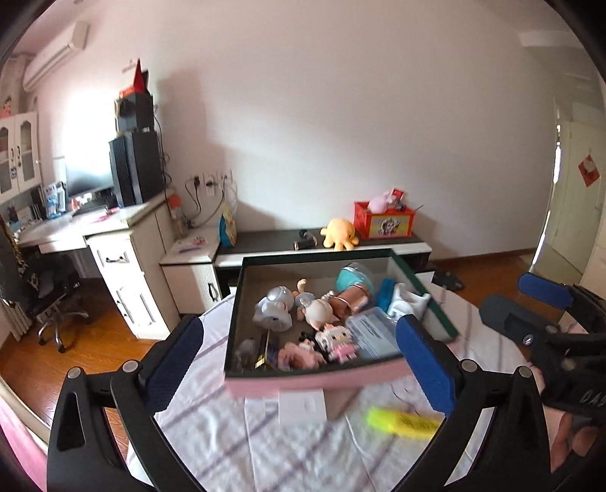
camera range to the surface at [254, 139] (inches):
47.1
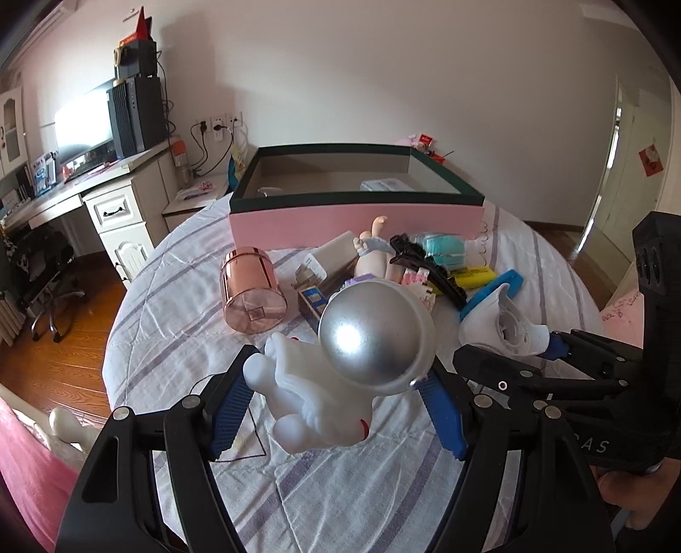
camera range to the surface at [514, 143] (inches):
54.3
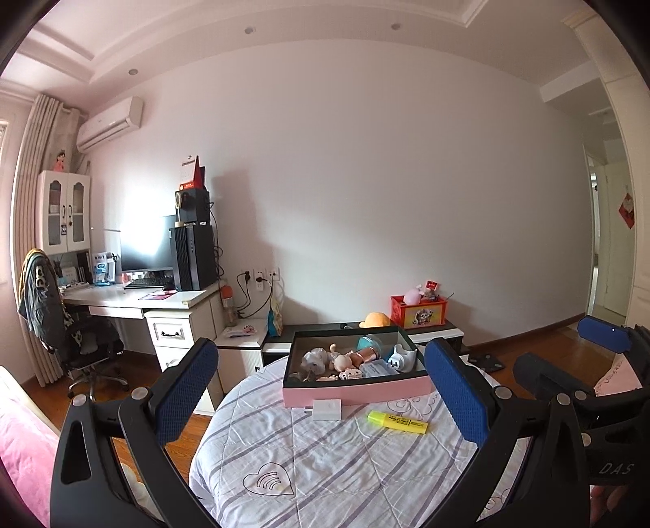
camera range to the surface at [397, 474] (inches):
9.3
